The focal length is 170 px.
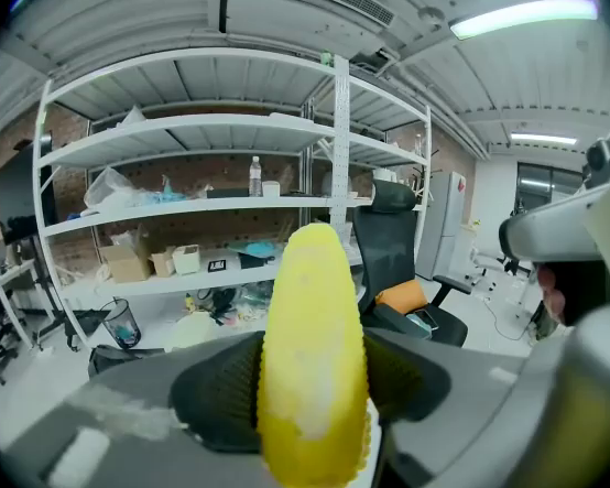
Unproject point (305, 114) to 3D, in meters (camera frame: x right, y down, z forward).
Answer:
(0.004, -1.139, 1.246)

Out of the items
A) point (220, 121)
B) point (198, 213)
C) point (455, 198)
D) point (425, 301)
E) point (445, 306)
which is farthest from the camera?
point (455, 198)

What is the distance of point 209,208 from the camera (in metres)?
0.736

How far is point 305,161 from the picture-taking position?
1377 millimetres

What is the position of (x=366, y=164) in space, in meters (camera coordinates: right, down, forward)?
(0.641, -0.838, 1.601)

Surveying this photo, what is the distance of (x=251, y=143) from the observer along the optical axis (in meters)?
1.075

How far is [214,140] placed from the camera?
932mm

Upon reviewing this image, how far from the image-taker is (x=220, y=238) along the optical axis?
4.484 ft

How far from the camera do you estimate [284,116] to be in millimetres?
737

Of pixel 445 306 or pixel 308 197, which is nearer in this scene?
pixel 308 197

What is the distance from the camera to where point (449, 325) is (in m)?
0.653

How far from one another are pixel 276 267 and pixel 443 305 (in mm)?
1797

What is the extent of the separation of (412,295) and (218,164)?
1.638 metres

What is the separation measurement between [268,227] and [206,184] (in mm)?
643

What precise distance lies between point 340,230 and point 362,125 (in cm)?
127.1

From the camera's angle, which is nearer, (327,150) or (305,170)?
(327,150)

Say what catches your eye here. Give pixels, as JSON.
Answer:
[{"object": "corn cob", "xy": [313, 324]}]

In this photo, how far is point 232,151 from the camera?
1.148 meters
